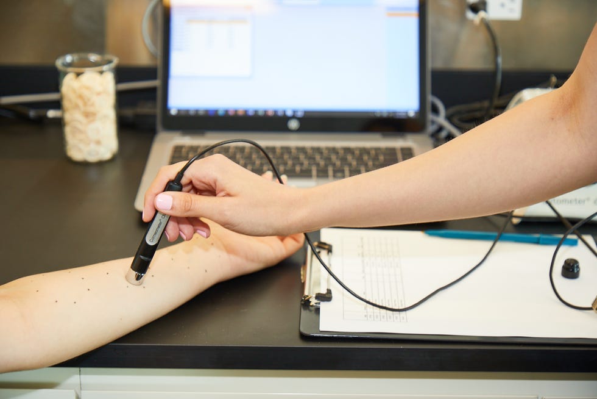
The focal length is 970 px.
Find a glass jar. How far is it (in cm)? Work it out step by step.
Position in the image: (89, 105)
Opposite edges: (85, 53), (92, 161)
Apparent span = √((92 - 85)² + (161 - 53)²) = 108 px
Actual span ≈ 12.5 cm
Distance = focal length · actual span / apparent span = 970 · 12.5 / 108 = 112.3 cm
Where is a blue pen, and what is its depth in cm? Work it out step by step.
Position in the image: (503, 238)
Opposite edges: (424, 232), (577, 241)
Apparent span = √((577 - 424)² + (241 - 232)²) = 153 px
Actual span ≈ 15.4 cm
Distance = focal length · actual span / apparent span = 970 · 15.4 / 153 = 97.6 cm
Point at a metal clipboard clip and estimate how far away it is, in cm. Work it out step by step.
Position in the image: (314, 276)
Opposite edges: (313, 305), (319, 241)
Apparent span = √((319 - 313)² + (305 - 241)²) = 64 px
Actual span ≈ 6.0 cm
Distance = focal length · actual span / apparent span = 970 · 6.0 / 64 = 90.9 cm
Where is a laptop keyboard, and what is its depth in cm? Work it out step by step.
Position in the image: (305, 159)
Opposite edges: (170, 157), (411, 157)
Apparent span = 411 - 170 = 241 px
Actual span ≈ 27.6 cm
Distance = focal length · actual span / apparent span = 970 · 27.6 / 241 = 111.1 cm
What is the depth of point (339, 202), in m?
0.836
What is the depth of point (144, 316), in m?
0.837
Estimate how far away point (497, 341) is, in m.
0.829
